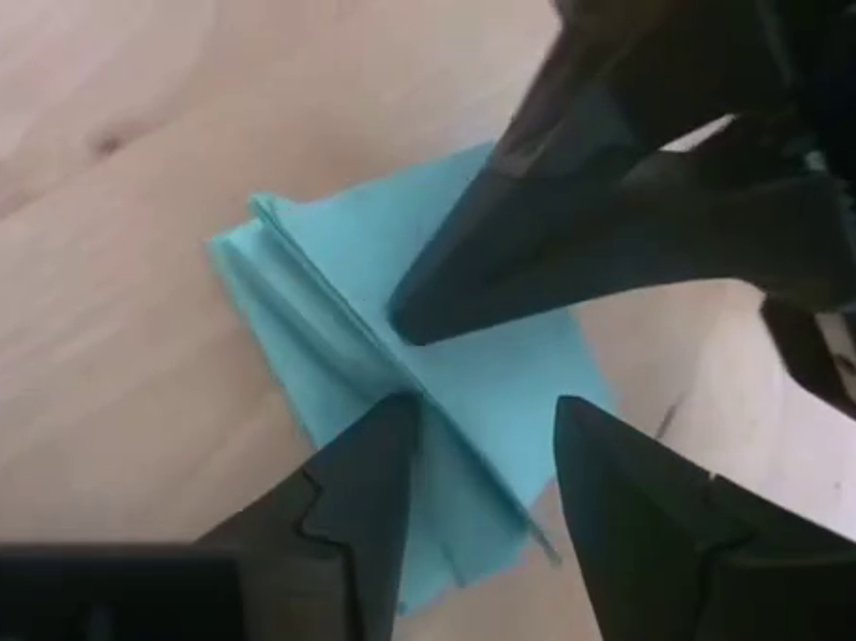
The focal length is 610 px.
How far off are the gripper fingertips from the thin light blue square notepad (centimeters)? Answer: 4.4
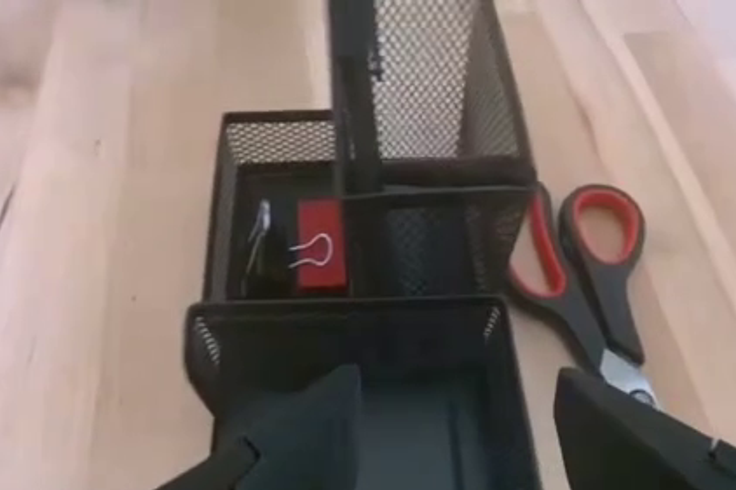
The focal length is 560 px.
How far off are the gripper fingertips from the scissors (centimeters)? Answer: 14.1
